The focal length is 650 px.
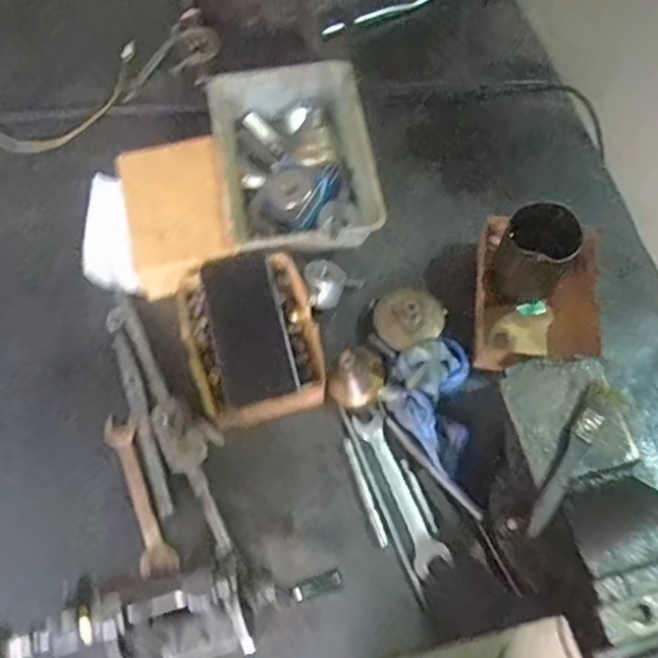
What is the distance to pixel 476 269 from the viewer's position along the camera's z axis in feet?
2.531

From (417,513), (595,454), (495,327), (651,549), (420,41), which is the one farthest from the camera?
(420,41)

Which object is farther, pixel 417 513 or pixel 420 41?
pixel 420 41

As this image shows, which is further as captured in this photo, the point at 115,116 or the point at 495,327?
the point at 115,116

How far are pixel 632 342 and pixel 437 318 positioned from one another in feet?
0.753

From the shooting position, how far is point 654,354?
0.734m

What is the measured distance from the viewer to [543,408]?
0.586 metres

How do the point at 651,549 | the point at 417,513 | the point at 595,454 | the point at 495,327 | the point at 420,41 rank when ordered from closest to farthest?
the point at 651,549 < the point at 595,454 < the point at 417,513 < the point at 495,327 < the point at 420,41

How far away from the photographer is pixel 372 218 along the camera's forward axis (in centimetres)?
72.9

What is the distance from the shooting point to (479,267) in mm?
764

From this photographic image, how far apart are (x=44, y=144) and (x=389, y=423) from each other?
560mm

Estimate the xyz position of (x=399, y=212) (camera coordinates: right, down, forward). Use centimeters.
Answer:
(9.0, -14.8, 82.0)

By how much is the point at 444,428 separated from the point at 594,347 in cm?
20.4

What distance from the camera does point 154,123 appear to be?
0.878 meters

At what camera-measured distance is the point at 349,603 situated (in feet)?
2.070

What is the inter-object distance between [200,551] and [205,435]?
11.7 centimetres

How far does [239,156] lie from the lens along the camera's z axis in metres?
0.805

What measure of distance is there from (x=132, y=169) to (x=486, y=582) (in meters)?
0.590

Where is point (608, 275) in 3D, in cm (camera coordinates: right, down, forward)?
(32.9, -6.3, 76.1)

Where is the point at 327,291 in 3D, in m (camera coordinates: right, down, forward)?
(-0.002, -0.041, 0.717)

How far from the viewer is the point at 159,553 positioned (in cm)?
64.0

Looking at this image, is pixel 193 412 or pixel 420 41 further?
pixel 420 41

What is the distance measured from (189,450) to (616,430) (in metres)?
0.418
